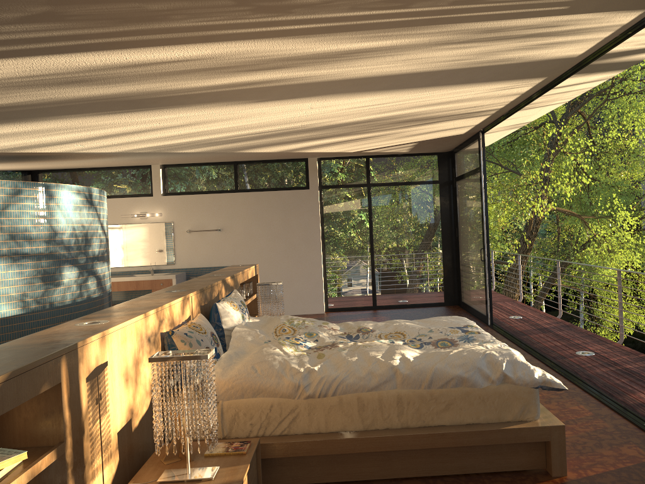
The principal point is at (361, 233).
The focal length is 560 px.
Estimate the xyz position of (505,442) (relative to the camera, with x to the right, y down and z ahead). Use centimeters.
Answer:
(75, 108, 289)

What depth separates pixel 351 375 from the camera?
3.02 m

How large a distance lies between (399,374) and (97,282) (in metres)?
2.40

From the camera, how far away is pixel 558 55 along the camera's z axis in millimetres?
3729

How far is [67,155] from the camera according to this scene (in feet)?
13.6

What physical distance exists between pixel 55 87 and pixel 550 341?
208 inches

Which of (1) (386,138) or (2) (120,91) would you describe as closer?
(2) (120,91)

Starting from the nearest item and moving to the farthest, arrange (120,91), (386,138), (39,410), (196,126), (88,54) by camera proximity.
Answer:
1. (39,410)
2. (88,54)
3. (120,91)
4. (196,126)
5. (386,138)

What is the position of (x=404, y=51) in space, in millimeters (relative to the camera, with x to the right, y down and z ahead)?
(227, -950, 2904)

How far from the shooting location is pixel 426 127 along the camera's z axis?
5.81 metres

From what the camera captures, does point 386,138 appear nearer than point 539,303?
Yes

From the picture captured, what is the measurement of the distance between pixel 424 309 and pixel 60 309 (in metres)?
6.00

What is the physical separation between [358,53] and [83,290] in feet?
8.36

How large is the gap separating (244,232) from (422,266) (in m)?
2.90

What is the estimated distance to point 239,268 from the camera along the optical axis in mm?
5893

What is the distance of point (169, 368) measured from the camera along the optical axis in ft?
7.40

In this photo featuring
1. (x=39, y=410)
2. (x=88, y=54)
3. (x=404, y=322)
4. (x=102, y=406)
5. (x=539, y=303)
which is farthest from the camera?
(x=539, y=303)

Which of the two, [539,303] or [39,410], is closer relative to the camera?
[39,410]

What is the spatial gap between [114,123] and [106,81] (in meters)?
0.77

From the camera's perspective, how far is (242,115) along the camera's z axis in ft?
11.8

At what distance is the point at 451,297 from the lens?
29.6ft

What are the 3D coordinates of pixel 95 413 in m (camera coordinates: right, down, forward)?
(-1.04, 0.70, 2.17)

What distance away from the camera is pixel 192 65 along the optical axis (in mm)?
2457
